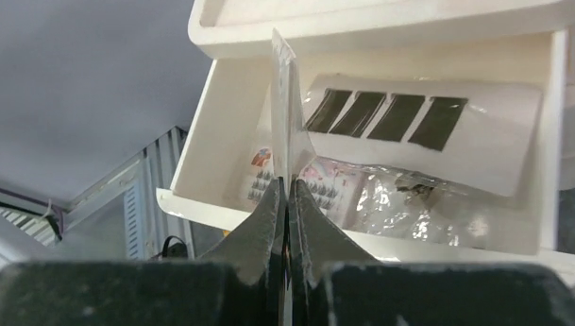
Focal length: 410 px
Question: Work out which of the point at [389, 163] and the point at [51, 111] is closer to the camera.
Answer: The point at [389, 163] is closest.

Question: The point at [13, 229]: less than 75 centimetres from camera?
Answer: Yes

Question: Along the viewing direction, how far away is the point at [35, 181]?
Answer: 71.5 centimetres or so.

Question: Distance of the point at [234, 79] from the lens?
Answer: It's about 33.8 centimetres away.

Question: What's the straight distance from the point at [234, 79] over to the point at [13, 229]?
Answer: Around 32.2 centimetres, point to point.

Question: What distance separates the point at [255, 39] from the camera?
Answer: I'd estimate 27.6 centimetres.

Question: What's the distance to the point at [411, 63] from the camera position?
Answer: Close to 29.7 centimetres.

